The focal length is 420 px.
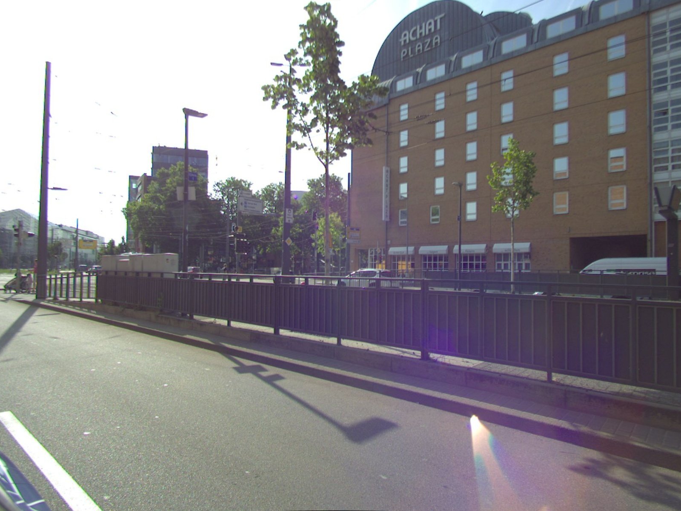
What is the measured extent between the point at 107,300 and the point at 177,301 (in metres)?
3.96

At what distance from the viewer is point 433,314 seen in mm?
4982

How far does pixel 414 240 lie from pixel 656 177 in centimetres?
2044

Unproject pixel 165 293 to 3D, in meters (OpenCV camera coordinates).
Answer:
(-3.99, 0.85, 9.70)

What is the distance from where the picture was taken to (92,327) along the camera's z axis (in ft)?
33.3

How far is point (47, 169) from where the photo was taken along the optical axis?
703 inches

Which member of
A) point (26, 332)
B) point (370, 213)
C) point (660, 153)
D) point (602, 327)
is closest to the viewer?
point (602, 327)

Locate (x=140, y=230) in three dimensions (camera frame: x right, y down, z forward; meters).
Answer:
(-36.68, -4.50, 77.73)

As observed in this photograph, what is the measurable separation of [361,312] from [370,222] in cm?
4261

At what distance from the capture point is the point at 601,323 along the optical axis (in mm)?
3861

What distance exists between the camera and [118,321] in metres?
10.3

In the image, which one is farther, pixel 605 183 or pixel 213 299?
pixel 605 183

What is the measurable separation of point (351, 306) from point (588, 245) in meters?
37.7

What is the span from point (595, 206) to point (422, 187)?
1585cm

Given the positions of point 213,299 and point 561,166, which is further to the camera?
point 561,166

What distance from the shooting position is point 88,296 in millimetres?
13196

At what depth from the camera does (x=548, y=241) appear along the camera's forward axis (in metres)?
34.7

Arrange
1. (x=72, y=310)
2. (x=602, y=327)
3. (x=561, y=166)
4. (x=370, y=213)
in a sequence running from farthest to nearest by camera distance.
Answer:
1. (x=370, y=213)
2. (x=561, y=166)
3. (x=72, y=310)
4. (x=602, y=327)

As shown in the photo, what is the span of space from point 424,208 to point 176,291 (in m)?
36.2

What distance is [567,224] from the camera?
111ft

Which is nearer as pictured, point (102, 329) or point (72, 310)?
point (102, 329)

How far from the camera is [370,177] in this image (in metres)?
48.2

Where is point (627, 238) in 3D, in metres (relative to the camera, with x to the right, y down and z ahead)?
(23.10, -1.31, 34.25)
